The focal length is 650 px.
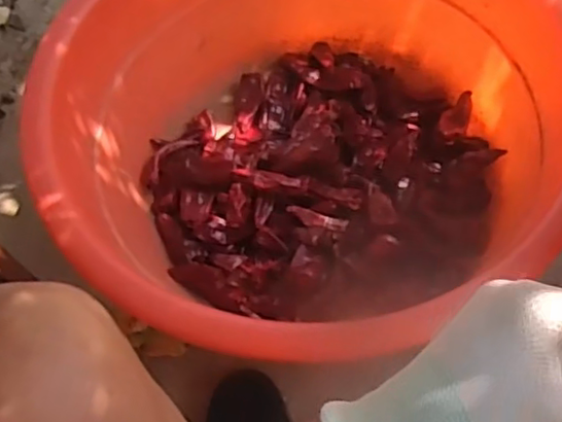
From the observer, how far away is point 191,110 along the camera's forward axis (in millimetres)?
913

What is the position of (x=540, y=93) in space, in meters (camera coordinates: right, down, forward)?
(0.297, -0.135, 0.722)

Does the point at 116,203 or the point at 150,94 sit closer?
the point at 116,203

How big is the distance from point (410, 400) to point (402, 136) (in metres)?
0.632

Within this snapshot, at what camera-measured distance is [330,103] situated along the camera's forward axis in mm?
867

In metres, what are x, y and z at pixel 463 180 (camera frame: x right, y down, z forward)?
(0.235, -0.039, 0.819)

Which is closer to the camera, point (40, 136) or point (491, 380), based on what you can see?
point (491, 380)

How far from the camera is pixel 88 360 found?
1.026ft

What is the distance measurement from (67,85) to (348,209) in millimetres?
341

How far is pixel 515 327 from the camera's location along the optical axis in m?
0.223

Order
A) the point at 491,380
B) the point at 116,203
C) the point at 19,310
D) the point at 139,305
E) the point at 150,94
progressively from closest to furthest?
1. the point at 491,380
2. the point at 19,310
3. the point at 139,305
4. the point at 116,203
5. the point at 150,94

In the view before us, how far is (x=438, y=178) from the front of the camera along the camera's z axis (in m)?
0.829

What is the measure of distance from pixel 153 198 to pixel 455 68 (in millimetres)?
436

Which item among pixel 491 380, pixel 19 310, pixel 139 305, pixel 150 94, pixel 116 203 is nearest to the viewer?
pixel 491 380

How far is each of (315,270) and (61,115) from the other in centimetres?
31.8

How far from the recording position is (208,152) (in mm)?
839

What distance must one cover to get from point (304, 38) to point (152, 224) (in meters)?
0.345

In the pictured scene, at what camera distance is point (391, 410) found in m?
0.228

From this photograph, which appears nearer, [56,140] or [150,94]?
[56,140]

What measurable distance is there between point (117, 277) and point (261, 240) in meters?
0.245

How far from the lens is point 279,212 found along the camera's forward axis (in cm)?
79.9

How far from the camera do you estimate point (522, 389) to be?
213 millimetres

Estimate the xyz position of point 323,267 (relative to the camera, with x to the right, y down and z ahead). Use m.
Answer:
(0.051, 0.066, 0.762)
